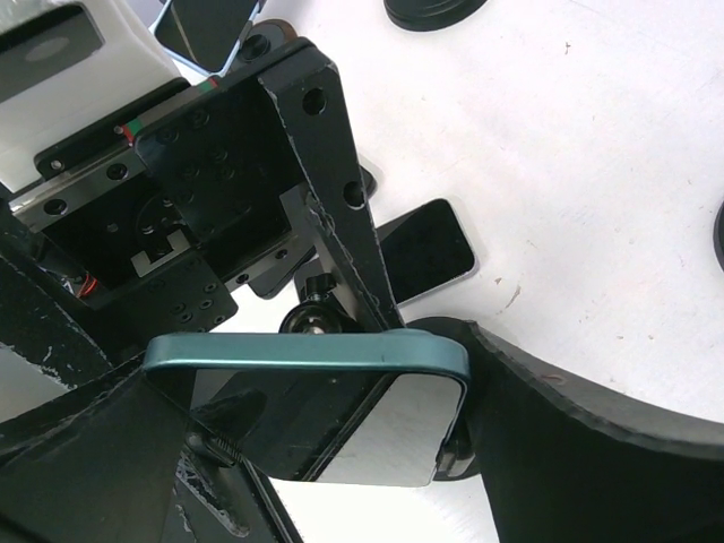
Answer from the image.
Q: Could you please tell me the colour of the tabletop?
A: White with small marks
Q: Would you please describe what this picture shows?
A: A gripper with dark fingers holds a shiny phone-like object with a teal edge above a scuffed white surface, with black mechanical parts and other phone-like devices nearby.
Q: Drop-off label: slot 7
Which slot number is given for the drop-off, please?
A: The drop-off is slot 7.
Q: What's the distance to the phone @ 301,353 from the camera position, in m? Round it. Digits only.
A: 0.11
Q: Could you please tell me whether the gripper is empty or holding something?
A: The gripper is holding a flat, shiny object with a teal edge.
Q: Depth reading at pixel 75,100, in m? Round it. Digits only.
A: 0.12
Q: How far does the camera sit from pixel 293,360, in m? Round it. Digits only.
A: 0.11
